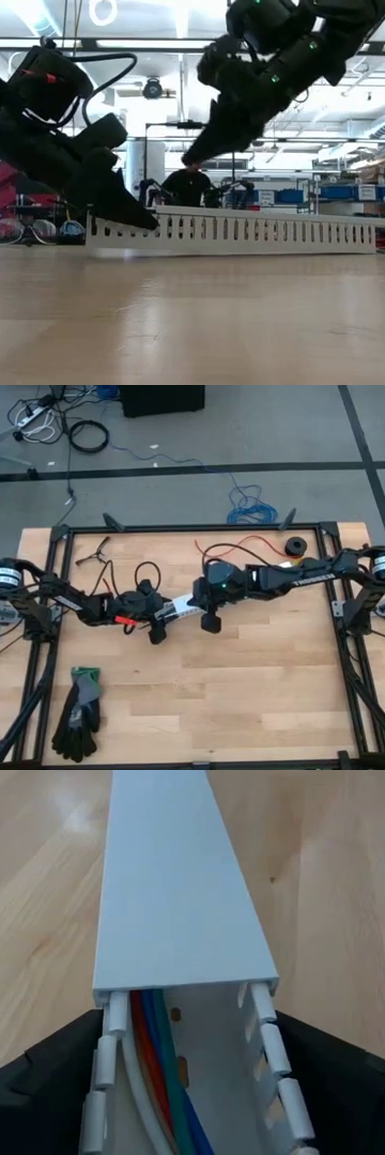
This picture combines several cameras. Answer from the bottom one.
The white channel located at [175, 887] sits 12.7 cm from the camera.
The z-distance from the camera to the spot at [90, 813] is 26.6 cm.
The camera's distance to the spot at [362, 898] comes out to 21.5 cm.
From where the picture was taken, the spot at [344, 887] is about 22.1 cm away.
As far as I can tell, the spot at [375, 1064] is 7.4 cm from the camera.
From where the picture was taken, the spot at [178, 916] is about 11.7 cm away.
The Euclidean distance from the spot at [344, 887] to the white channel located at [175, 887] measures 13.7 cm.
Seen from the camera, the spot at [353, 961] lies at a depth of 18.3 cm.
